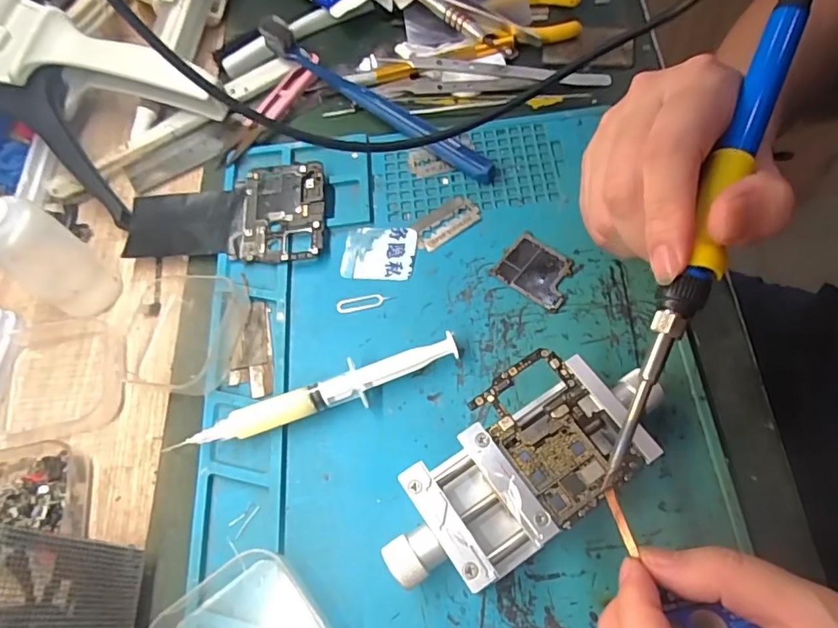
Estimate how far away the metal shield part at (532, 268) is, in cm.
28.5
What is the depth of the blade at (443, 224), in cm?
29.9
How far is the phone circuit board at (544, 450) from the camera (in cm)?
22.2
